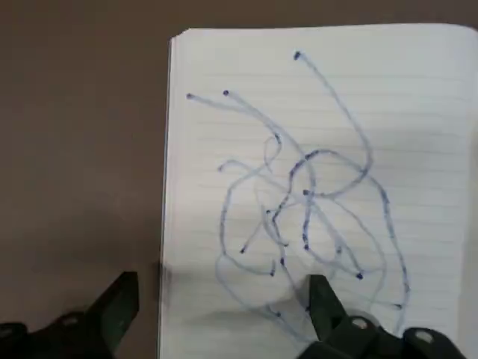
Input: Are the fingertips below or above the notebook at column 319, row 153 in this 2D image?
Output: In the 2D image, the fingertips are below the notebook at column 319, row 153.
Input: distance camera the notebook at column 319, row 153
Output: The depth is 0.138 m.
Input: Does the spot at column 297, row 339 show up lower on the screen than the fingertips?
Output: Yes.
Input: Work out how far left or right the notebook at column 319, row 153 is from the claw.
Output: About 0.046 m to the right.
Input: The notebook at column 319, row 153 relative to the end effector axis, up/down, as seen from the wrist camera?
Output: 0.067 m up relative to the gripper axis.
